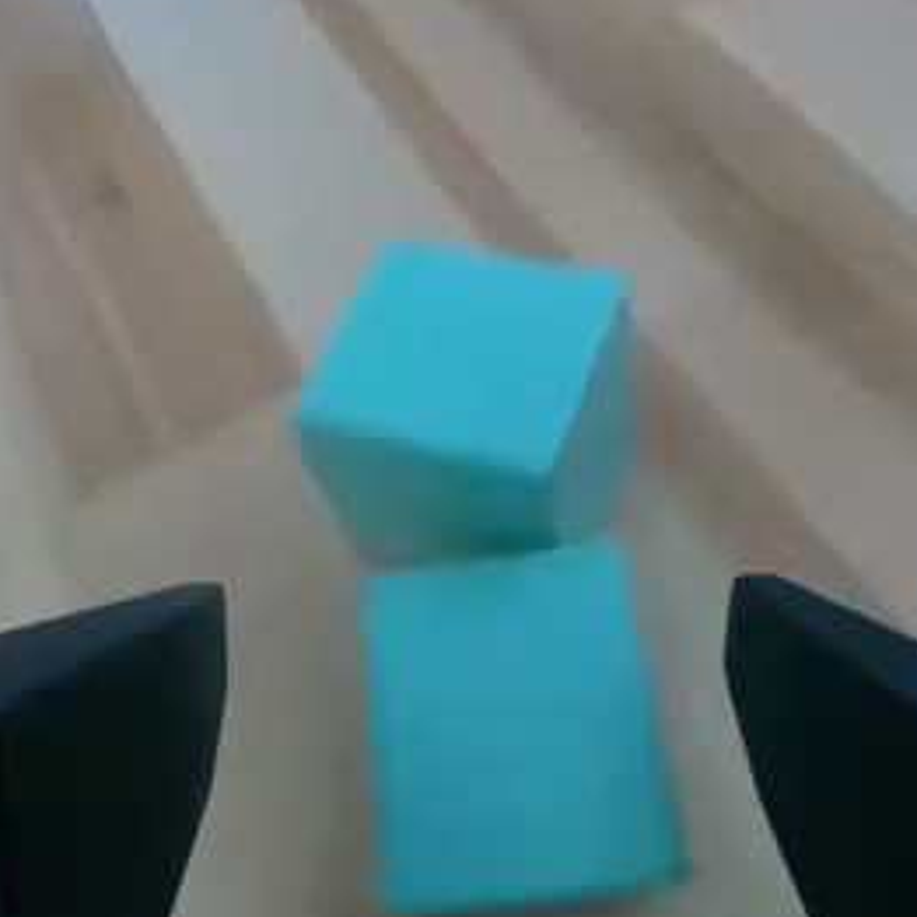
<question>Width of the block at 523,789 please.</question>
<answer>Just about 2.7 centimetres.</answer>
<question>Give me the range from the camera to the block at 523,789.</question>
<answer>Close to 10.5 centimetres.</answer>
